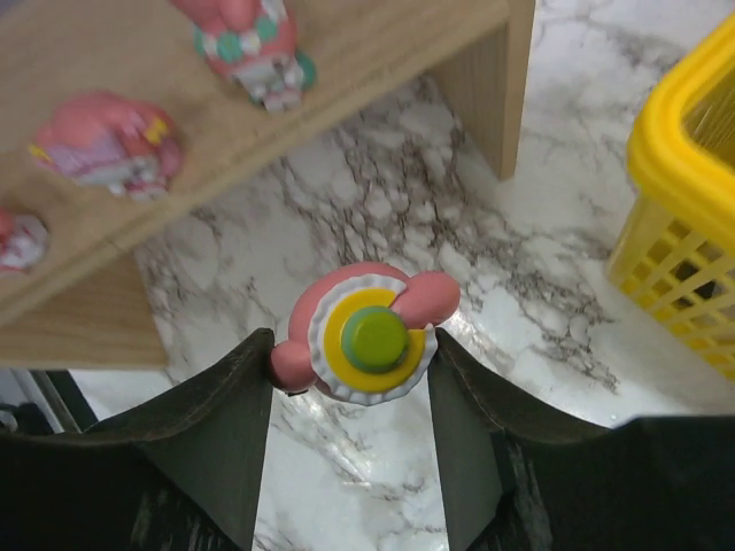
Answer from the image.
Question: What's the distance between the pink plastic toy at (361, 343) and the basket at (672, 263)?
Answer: That's roughly 209 mm.

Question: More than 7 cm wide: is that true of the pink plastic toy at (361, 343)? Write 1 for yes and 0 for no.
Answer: 0

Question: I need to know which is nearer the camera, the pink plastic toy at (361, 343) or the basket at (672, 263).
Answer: The pink plastic toy.

